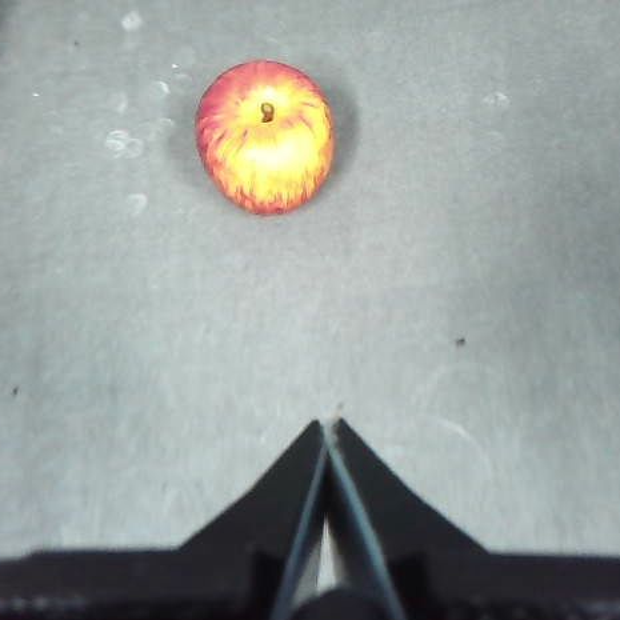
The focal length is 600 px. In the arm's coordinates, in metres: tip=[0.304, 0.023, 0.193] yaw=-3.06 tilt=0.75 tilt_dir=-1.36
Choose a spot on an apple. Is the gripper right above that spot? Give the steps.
Apple: at (266, 138)
Spot straight below the gripper: (366, 499)
Offset right in the picture ≈ -0.047 m
Offset up in the picture ≈ 0.172 m
Picture right, in the arm's axes = (cos(yaw), sin(yaw)) = (cos(-3.06), sin(-3.06)) = (-0.997, -0.082)
Picture up, in the arm's axes = (-sin(yaw), cos(yaw)) = (0.082, -0.997)
Move = offset right × picture right + offset up × picture up = -0.047 × (-0.997, -0.082) + 0.172 × (0.082, -0.997) = (0.061, -0.168) m
New position = tip + move = (0.304, 0.023) + (0.061, -0.168) = (0.365, -0.145) m
Distance to move = √(0.061² + (-0.168)²) = 0.179 m
Lined up (within 0.02 m)? 0.179 ≥ 0.02, so no
